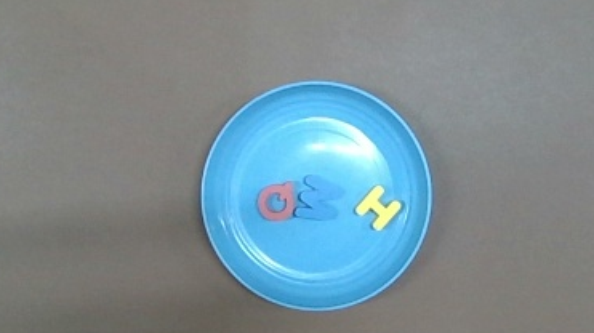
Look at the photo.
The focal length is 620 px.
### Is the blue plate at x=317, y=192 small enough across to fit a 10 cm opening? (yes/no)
no

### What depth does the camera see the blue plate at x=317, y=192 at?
The camera is 547 mm from the blue plate at x=317, y=192.

